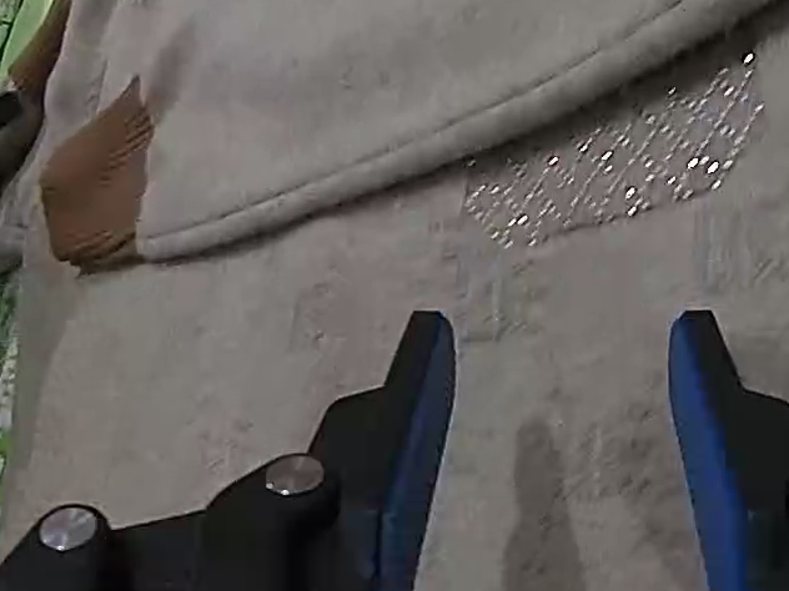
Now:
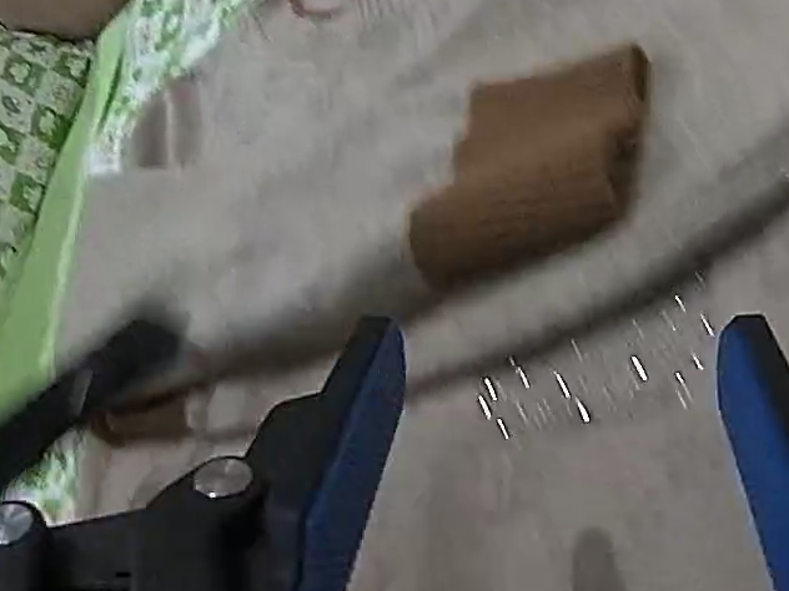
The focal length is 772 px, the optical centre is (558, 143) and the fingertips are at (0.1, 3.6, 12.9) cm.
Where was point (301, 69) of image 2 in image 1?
out of view
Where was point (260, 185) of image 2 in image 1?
out of view
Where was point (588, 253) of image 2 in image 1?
[604, 24]
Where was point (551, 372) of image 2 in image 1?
[553, 160]
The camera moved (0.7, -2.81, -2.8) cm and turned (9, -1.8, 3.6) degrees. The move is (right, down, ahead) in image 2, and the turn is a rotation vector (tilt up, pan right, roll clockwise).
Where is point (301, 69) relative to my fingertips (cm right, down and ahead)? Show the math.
In image 1: out of view, so can't triangulate
Estimated depth ≈ 34.9 cm
Right of the camera ≈ -12.1 cm
Down from the camera ≈ -3.5 cm
Offset = (right, down, depth) - fingertips = (-12.1, -3.5, 34.9) - (0.1, 3.6, 12.9) = (-12.2, -7.1, 22.0) cm
Is that point where the fingertips would close? no
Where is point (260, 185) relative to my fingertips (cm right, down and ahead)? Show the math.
In image 1: out of view, so can't triangulate
Estimated depth ≈ 33.0 cm
Right of the camera ≈ -13.5 cm
Down from the camera ≈ 1.9 cm
Offset = (right, down, depth) - fingertips = (-13.5, 1.9, 33.0) - (0.1, 3.6, 12.9) = (-13.6, -1.7, 20.1) cm
Is that point where the fingertips would close? no
